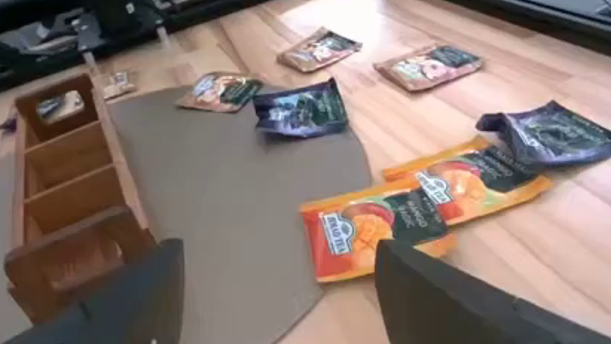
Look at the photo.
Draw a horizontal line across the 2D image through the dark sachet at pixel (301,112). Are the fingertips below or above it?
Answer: below
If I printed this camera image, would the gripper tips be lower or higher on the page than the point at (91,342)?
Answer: higher
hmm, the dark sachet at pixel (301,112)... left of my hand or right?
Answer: right
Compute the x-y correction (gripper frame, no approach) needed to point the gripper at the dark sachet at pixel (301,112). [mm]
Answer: right by 40mm / down by 35mm
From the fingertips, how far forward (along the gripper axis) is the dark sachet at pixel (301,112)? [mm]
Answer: 298mm
